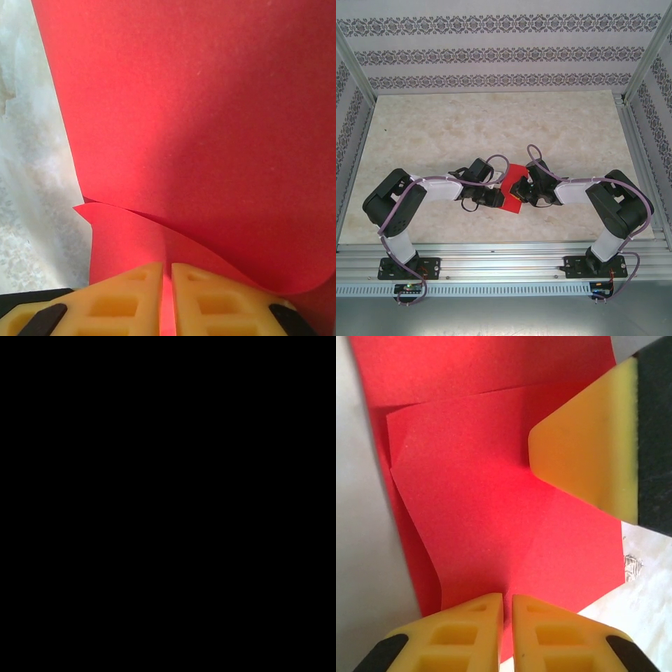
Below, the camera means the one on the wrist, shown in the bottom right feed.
TCP line-up move for the paper at (487, 498): left 0.6 centimeters, up 3.6 centimeters
jaw tips to the paper at (487, 498) forward along the tool axis: 1.1 centimeters
